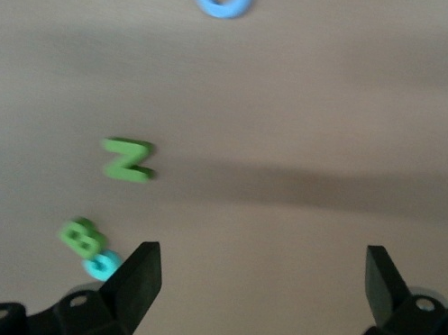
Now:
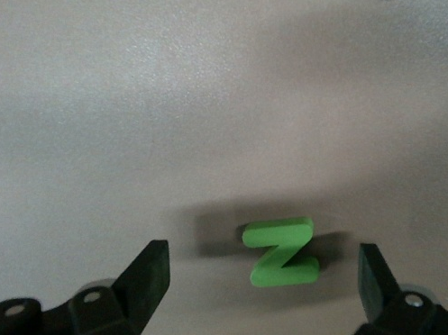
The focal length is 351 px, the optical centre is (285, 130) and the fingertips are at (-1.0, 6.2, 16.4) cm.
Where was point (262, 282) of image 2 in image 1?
[110, 174]
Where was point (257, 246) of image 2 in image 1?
[110, 151]
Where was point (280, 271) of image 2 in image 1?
[123, 170]
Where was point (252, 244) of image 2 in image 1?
[107, 149]
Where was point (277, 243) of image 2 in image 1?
[124, 153]
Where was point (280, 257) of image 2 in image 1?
[124, 161]
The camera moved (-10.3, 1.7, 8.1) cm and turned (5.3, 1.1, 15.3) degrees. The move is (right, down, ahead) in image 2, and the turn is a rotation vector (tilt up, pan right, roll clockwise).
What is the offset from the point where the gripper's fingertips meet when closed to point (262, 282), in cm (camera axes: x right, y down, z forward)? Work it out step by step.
In image 1: (110, 174)
Lens distortion: small
Corrected for the turn = (110, 174) rotated by (-5.3, -1.1, -15.3) degrees = (120, 255)
Parallax in x = 120 − 262 = -142 px
Pixels from centre = 120 − 285 = -165 px
Depth = (focal length × move right − pixels from centre × move ahead) ÷ parallax = (351 × (-10.3) − (-165) × 8.1) ÷ (-142) = (-3615.3 − (-1336.5)) ÷ (-142) = -2278.8 ÷ (-142) = 16.0 cm
Right of the camera = (x − centre x) × depth ÷ focal length = (262 − 285) × 16.0 ÷ 351 = -1.0 cm
Down from the camera = (y − centre y) × depth ÷ focal length = (282 − 130) × 16.0 ÷ 351 = 6.9 cm
From the fingertips = (right, down, depth) − fingertips = (-1.0, 6.9, 16.0) − (-1.0, 6.2, 16.4) = (0.0, 0.7, -0.4) cm
Between the fingers? yes
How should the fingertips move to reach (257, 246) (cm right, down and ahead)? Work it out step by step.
In image 1: (110, 151)
Lens distortion: small
Corrected for the turn = (110, 151) rotated by (-5.3, -1.1, -15.3) degrees = (115, 232)
Parallax in x = 115 − 257 = -142 px
Pixels from centre = 115 − 285 = -170 px
Depth = (focal length × move right − pixels from centre × move ahead) ÷ parallax = (351 × (-10.3) − (-170) × 8.1) ÷ (-142) = (-3615.3 − (-1377)) ÷ (-142) = -2238.3 ÷ (-142) = 15.8 cm
Right of the camera = (x − centre x) × depth ÷ focal length = (257 − 285) × 15.8 ÷ 351 = -1.3 cm
Down from the camera = (y − centre y) × depth ÷ focal length = (246 − 130) × 15.8 ÷ 351 = 5.2 cm
From the fingertips = (right, down, depth) − fingertips = (-1.3, 5.2, 15.8) − (-1.0, 6.2, 16.4) = (-0.3, -1.0, -0.6) cm
Between the fingers? maybe
